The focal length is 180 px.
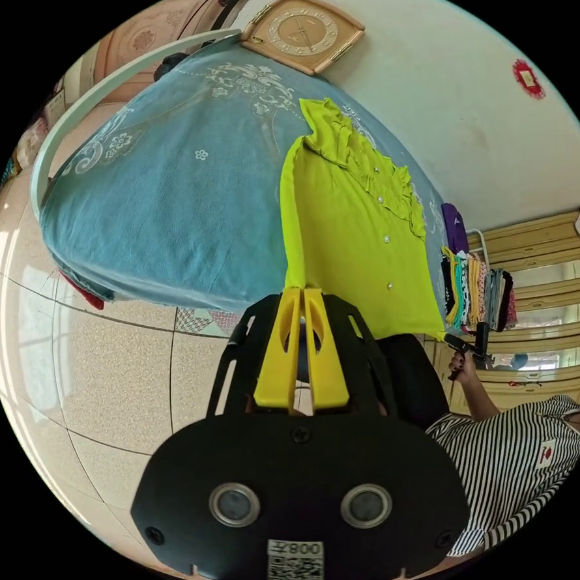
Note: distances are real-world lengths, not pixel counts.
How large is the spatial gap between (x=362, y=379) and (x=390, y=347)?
51.3cm

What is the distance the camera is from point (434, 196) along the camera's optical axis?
2.973ft

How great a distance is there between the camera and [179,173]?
8.49 inches

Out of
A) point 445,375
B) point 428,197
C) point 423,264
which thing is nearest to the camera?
point 423,264

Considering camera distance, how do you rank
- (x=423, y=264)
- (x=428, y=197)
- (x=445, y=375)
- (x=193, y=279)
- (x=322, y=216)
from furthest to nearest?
1. (x=445, y=375)
2. (x=428, y=197)
3. (x=423, y=264)
4. (x=322, y=216)
5. (x=193, y=279)

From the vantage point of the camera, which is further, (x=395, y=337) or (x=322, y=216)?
(x=395, y=337)

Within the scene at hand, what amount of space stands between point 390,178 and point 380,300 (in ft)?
1.56

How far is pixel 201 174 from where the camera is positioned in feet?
0.77

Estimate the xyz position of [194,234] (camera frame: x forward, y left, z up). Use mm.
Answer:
(226, 131, 76)

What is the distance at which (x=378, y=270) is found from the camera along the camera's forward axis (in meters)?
0.42

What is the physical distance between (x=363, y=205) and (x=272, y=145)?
26.2cm

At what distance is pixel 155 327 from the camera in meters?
0.64

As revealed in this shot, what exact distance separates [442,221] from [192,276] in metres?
1.41

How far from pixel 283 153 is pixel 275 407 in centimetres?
41.8

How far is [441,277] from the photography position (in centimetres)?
72.5

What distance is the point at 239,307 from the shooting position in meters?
0.32

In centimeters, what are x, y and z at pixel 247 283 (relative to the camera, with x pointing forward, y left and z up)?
(26.5, 6.3, 0.9)

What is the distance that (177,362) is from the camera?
66.4 centimetres

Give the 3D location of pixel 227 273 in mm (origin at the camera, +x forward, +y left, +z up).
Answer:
(250, 88, 24)

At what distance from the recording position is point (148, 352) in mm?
607

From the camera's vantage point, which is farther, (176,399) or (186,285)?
(176,399)

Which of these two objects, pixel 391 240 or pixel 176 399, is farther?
pixel 176 399

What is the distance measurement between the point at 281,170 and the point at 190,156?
16.6 cm
